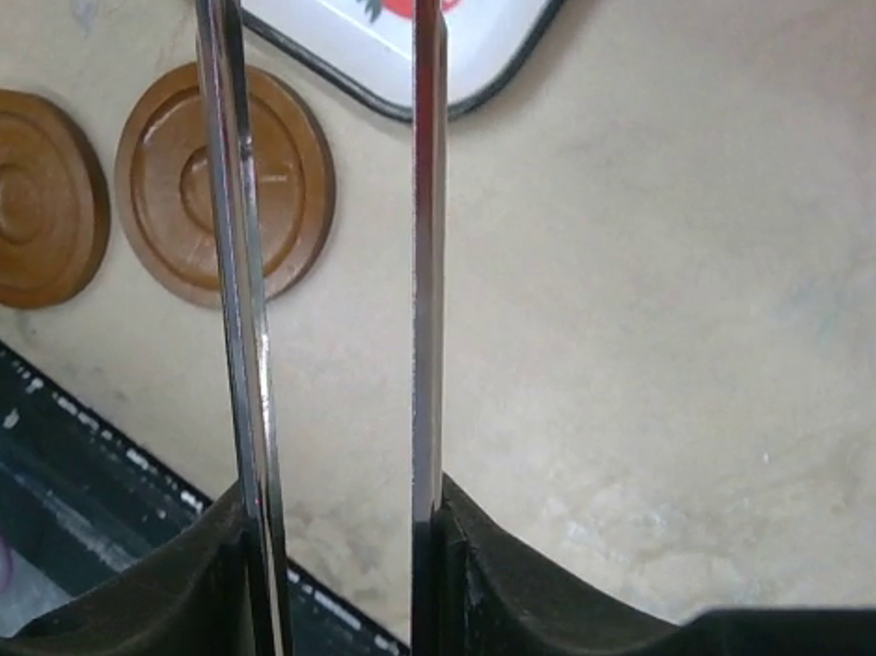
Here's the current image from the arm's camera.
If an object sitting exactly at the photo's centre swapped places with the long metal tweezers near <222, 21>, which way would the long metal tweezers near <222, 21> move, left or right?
Right.
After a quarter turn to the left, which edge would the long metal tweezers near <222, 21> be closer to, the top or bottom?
Bottom.
